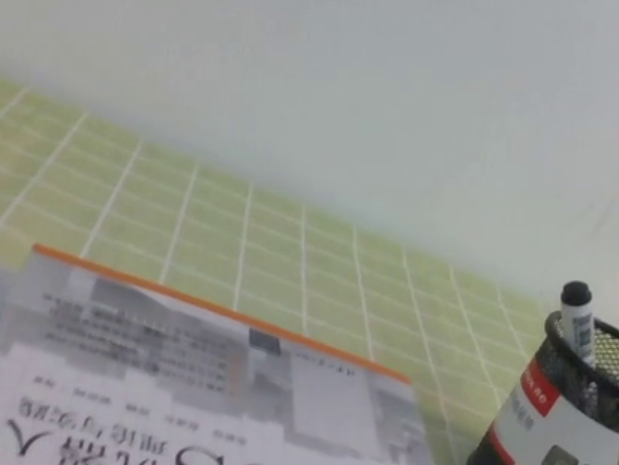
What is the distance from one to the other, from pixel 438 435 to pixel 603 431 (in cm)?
11.2

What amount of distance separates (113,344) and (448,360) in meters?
0.329

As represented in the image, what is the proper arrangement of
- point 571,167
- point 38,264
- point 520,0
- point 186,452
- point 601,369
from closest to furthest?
point 186,452 → point 38,264 → point 601,369 → point 520,0 → point 571,167

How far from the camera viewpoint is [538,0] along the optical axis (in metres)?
0.731

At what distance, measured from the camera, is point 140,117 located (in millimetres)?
771

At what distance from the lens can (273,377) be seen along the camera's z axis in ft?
1.277

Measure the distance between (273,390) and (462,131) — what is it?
45.0 cm

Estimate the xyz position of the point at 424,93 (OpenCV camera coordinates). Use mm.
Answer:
(97, -117, 763)

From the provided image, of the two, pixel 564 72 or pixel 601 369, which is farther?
pixel 564 72

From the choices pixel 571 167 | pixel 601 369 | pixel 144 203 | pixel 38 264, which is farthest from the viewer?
pixel 571 167

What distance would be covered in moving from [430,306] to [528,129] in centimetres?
18.7

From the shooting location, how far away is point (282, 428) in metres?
0.358

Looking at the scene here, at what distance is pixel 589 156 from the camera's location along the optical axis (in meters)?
0.786

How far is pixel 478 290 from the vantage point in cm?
78.7

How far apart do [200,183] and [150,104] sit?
0.085 metres

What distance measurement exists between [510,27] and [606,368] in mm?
335

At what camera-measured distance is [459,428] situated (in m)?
0.555

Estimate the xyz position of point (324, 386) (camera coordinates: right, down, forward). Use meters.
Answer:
(0.007, 0.068, 0.400)

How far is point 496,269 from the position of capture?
0.831 metres

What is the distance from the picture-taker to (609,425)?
1.482 ft

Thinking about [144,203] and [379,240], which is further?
[379,240]

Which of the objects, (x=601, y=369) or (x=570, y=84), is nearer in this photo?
(x=601, y=369)

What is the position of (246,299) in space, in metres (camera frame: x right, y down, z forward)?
(-0.041, 0.043, 0.589)
